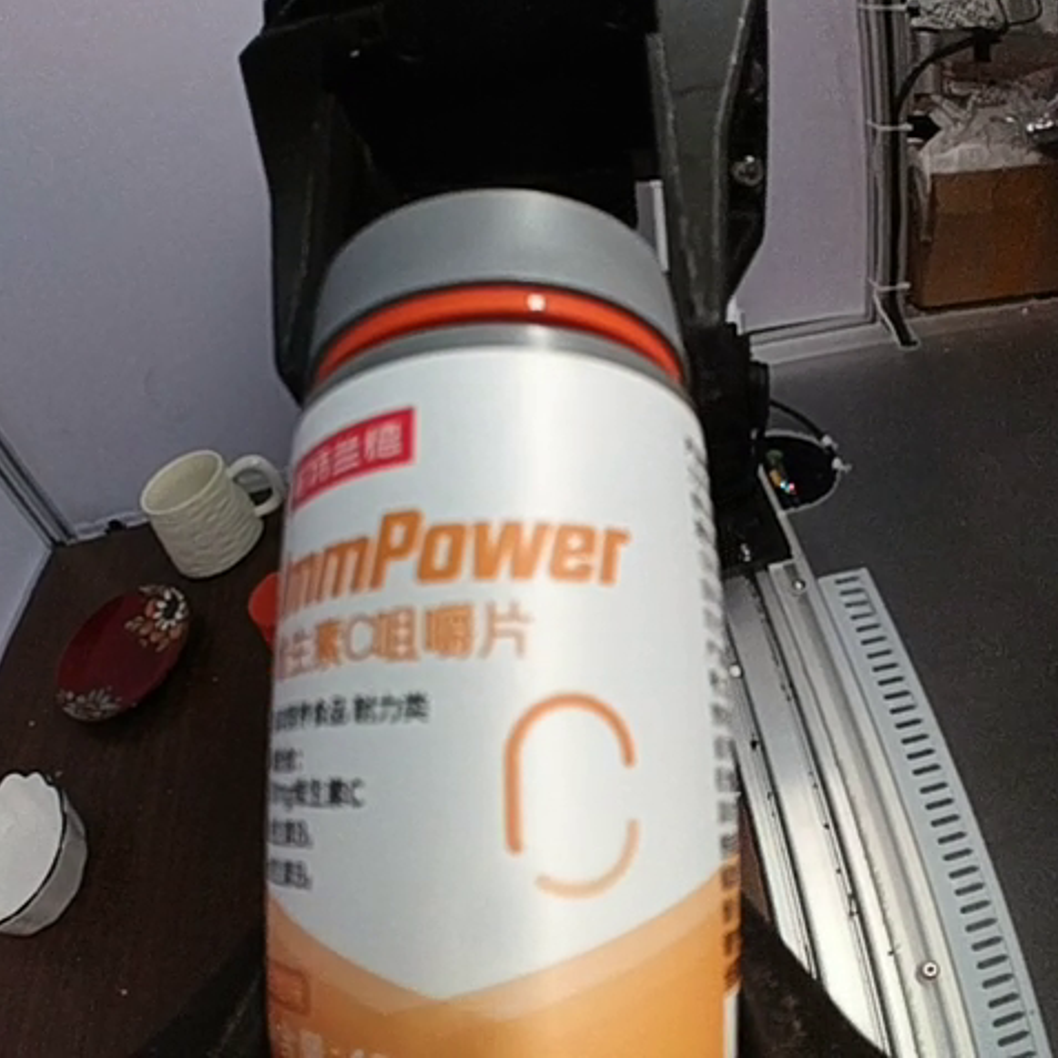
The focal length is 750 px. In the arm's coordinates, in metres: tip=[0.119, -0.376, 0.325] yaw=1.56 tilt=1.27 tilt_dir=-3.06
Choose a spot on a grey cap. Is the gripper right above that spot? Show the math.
Grey cap: pixel (486, 236)
Going straight down, the gripper lands at: (507, 936)
Gap right in the picture ≈ 0.019 m (measured in the arm's xy plane; from this camera angle, the point appears left of the landing spot)
Gap up in the picture ≈ 0.045 m
Picture right, in the arm's axes = (cos(yaw), sin(yaw)) = (cos(1.56), sin(1.56)) = (0.011, 1.000)
Picture up, in the arm's axes = (-sin(yaw), cos(yaw)) = (-1.000, 0.011)
Move = gap right × picture right + gap up × picture up = 0.019 × (0.011, 1.000) + 0.045 × (-1.000, 0.011) = (-0.045, 0.019) m
Target = tip + move = (0.119, -0.376) + (-0.045, 0.019) = (0.074, -0.357) m
Distance to move = √((-0.045)² + 0.019²) = 0.049 m
Lined up (within 0.02 m)? 0.049 ≥ 0.02, so no
